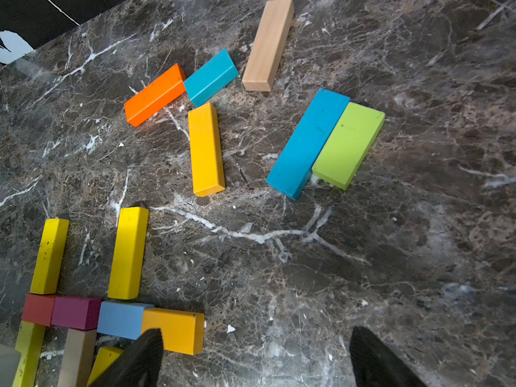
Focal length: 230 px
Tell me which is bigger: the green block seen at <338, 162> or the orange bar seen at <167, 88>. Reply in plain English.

It'd be the orange bar.

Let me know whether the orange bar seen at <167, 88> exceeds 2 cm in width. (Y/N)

Y.

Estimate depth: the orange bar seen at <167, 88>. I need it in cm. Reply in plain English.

I'd say 28 cm.

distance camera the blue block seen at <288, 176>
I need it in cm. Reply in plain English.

The blue block seen at <288, 176> sits about 19 cm away.

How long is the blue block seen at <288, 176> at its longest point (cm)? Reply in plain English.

I make the blue block seen at <288, 176> about 9 cm.

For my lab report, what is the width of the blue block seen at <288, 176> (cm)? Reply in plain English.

Around 3 cm, I'd say.

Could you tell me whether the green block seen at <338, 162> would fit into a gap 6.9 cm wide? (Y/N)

Y.

